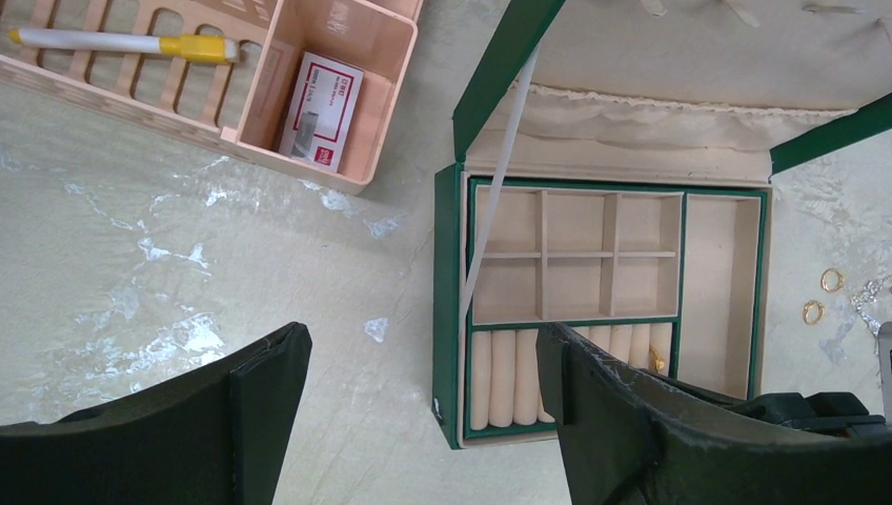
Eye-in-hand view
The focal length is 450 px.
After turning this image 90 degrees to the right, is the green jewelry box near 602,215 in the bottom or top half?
bottom
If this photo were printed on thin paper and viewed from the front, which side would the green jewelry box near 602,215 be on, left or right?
right
